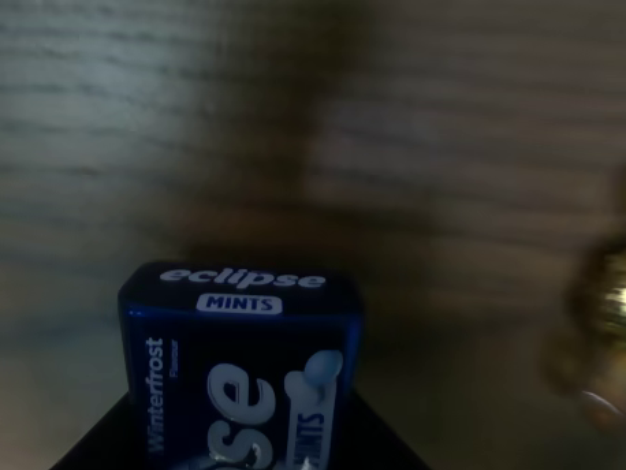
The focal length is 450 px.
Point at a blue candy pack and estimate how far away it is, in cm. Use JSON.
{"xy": [243, 334], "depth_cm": 6.4}
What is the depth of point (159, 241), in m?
0.099
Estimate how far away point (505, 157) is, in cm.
9.4
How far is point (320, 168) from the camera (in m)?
0.094
